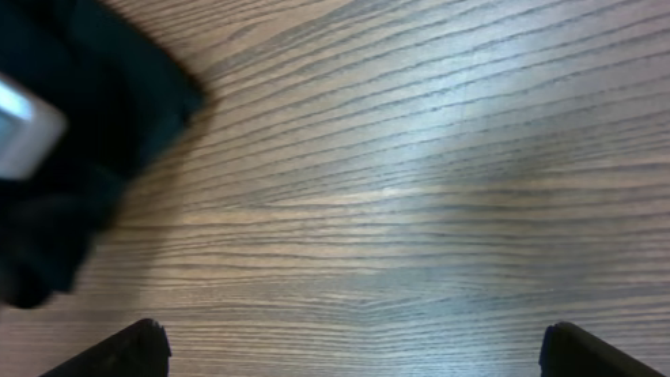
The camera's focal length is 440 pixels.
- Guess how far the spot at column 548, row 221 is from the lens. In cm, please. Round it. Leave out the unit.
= 25
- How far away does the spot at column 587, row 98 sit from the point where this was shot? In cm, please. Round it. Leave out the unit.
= 24
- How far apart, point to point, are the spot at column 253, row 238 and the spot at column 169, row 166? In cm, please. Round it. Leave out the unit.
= 8
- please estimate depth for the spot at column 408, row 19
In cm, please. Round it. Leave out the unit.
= 26
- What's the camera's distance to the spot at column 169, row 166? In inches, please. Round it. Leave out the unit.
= 13
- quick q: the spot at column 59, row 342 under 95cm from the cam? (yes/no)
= Yes
